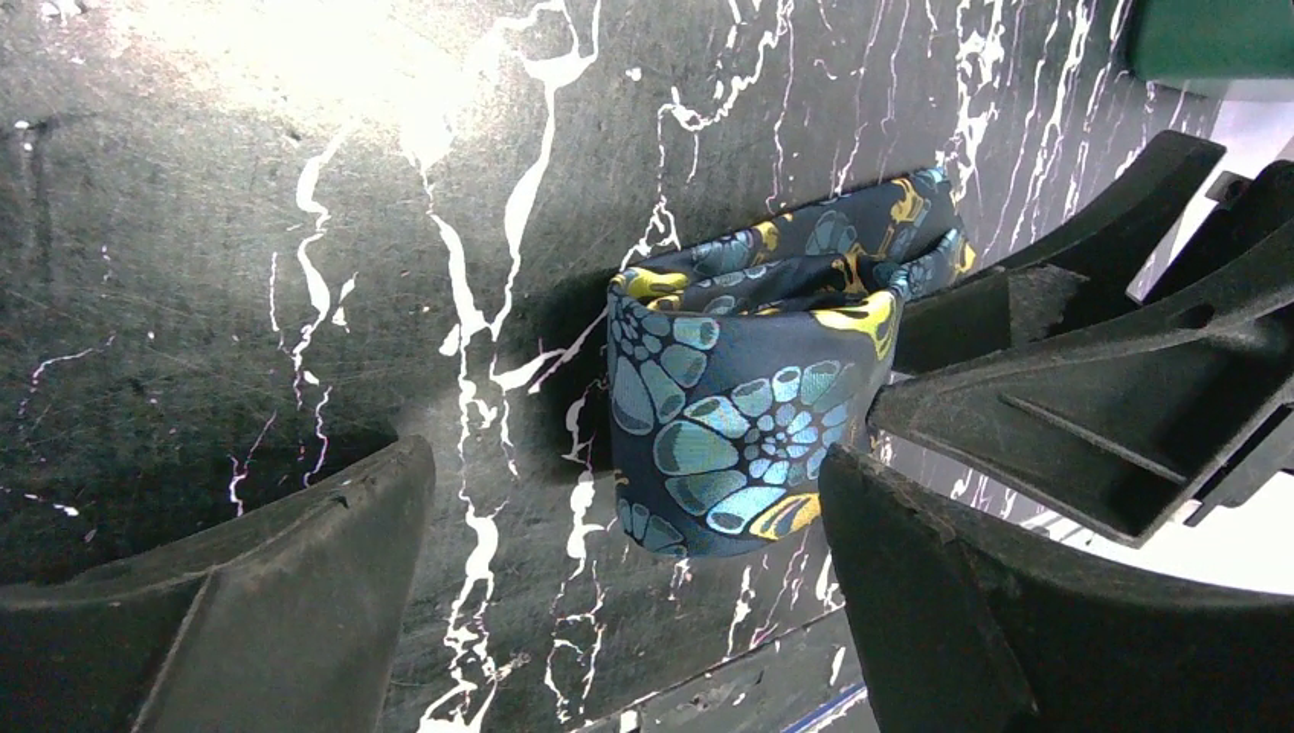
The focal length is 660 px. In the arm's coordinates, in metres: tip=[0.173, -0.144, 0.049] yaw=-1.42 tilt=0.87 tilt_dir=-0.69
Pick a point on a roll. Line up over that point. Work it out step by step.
Roll: pixel (733, 428)
Where the gripper would land: (531, 403)
Error right in the image ≈ 0.022 m
Error up in the image ≈ 0.004 m
Image right, in the arm's axes = (cos(yaw), sin(yaw)) = (cos(-1.42), sin(-1.42)) = (0.150, -0.989)
Image up, in the arm's axes = (-sin(yaw), cos(yaw)) = (0.989, 0.150)
Move = error right × image right + error up × image up = 0.022 × (0.150, -0.989) + 0.004 × (0.989, 0.150) = (0.007, -0.021) m
Target = tip + move = (0.173, -0.144) + (0.007, -0.021) = (0.180, -0.165) m
Distance to move = √(0.007² + (-0.021)²) = 0.022 m
Lined up before the move (within 0.02 m)? 0.022 ≥ 0.02, so no
